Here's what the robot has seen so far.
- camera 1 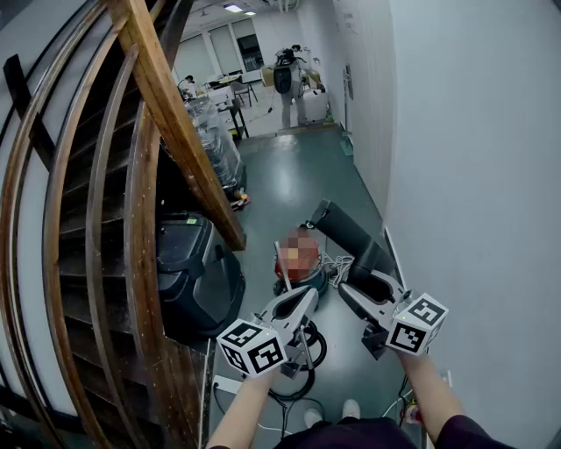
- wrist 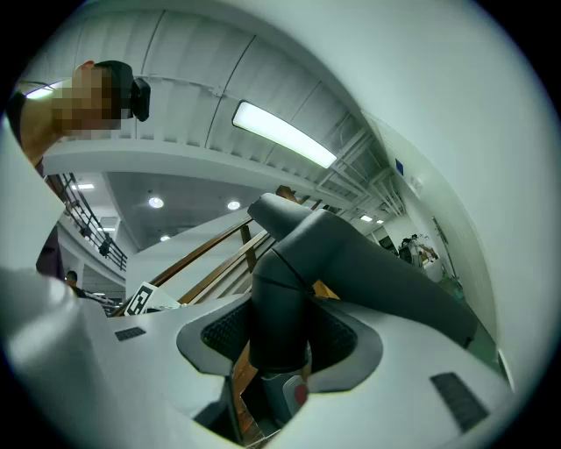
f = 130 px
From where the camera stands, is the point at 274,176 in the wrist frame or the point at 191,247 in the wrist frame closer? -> The point at 274,176 in the wrist frame.
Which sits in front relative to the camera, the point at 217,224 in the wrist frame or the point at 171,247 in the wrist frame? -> The point at 171,247 in the wrist frame.
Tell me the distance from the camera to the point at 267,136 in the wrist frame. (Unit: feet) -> 3.1 ft.
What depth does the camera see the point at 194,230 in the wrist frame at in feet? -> 6.9 ft.
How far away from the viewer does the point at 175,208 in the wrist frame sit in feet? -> 5.8 ft.
